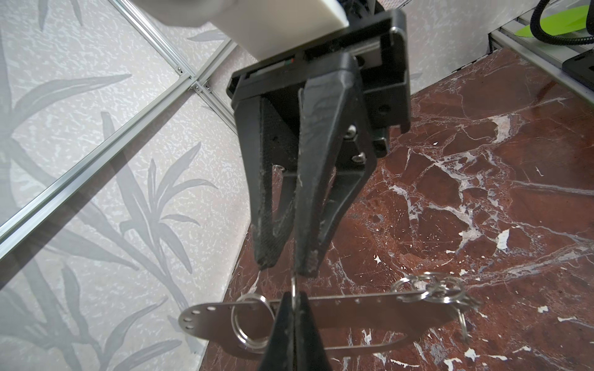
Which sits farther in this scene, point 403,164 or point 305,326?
point 403,164

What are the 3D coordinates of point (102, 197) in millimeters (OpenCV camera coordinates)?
(-405, 25, 435)

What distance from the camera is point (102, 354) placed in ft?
1.216

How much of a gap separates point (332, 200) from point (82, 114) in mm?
602

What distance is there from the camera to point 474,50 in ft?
1.707

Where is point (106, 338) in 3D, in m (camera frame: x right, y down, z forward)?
(-0.347, 0.263, 0.381)

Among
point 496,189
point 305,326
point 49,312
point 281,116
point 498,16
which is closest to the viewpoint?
point 305,326

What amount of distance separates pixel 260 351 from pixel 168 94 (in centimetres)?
66.3

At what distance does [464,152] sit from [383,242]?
0.203 metres

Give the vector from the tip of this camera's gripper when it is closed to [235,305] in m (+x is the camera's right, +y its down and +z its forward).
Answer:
(-0.027, 0.002, 0.004)

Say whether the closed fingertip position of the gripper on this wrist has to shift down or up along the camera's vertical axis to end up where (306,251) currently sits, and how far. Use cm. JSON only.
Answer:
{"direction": "up", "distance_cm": 2.4}

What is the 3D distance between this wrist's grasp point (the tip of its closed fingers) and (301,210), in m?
0.041

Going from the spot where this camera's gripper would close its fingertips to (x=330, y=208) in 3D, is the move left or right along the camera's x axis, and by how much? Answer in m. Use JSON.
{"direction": "right", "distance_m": 0.019}

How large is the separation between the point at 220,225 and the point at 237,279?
16.5 cm

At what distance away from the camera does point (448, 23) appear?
49.4 centimetres

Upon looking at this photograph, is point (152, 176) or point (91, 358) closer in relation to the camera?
point (91, 358)

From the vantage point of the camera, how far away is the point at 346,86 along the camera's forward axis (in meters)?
0.085

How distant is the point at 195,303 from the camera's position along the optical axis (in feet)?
1.677

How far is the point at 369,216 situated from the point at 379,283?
0.119 metres

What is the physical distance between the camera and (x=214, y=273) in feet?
1.865

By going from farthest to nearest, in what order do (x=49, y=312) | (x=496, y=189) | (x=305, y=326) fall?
(x=49, y=312)
(x=496, y=189)
(x=305, y=326)

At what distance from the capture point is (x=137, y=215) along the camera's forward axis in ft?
1.560

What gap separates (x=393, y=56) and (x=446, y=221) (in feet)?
1.004

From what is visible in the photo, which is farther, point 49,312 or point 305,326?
point 49,312

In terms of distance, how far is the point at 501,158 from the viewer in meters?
0.317

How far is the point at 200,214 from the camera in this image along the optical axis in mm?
591

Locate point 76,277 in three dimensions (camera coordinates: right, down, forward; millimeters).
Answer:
(-396, 157, 375)
